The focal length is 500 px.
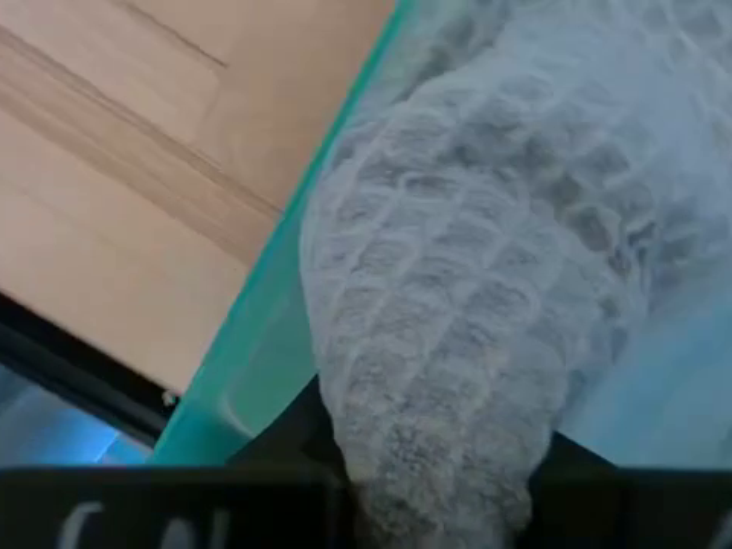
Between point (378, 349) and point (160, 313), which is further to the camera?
point (160, 313)

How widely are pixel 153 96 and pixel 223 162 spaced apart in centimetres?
2.9

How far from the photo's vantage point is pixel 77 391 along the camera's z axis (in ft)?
0.676

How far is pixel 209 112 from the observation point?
155 mm

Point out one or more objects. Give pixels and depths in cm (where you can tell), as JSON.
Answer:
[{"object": "grey waffle-weave towel", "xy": [470, 305]}, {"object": "pale blue towel", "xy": [720, 380]}, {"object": "grey towel roll", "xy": [446, 456], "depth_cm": 6.7}]

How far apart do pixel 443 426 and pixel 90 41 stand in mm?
157

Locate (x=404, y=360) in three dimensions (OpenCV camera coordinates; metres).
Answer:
(0.006, 0.013, 0.074)

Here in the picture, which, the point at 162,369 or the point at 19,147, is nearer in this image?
the point at 19,147

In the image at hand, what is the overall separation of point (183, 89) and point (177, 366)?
10.9 cm

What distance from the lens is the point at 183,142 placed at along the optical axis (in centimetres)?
16.0

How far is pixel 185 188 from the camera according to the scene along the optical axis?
6.55 inches

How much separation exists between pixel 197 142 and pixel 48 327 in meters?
0.109

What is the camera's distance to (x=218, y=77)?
0.150 meters

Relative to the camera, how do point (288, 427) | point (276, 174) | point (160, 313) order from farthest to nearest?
point (160, 313) > point (276, 174) > point (288, 427)

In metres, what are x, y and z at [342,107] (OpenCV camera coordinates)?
(-0.007, -0.050, 0.149)

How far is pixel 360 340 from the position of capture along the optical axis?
76 millimetres

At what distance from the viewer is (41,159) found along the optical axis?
6.62 inches

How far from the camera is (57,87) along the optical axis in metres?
0.157
